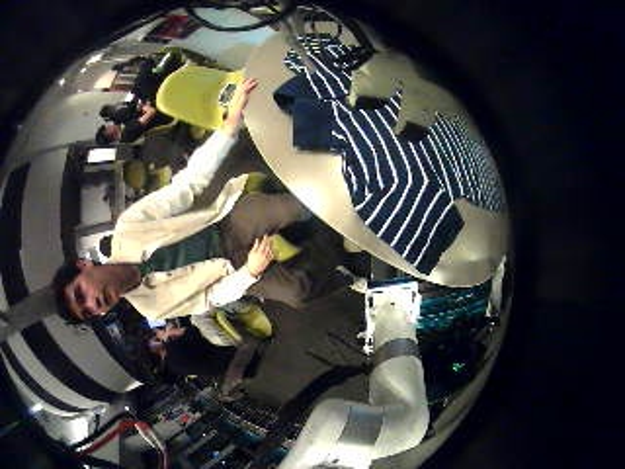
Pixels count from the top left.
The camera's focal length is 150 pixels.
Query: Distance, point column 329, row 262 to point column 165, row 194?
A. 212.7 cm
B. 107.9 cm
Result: B. 107.9 cm
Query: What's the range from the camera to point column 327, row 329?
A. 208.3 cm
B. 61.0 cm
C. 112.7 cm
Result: C. 112.7 cm
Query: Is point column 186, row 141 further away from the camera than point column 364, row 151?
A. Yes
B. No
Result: A. Yes
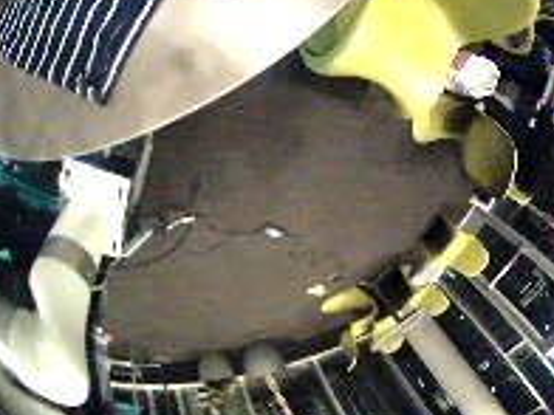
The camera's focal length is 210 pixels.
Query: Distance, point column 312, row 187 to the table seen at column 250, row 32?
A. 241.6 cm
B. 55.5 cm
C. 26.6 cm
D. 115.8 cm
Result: D. 115.8 cm
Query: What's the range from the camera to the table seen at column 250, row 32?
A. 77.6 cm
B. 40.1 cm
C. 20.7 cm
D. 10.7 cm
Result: C. 20.7 cm
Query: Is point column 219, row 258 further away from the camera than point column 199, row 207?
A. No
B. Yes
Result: B. Yes
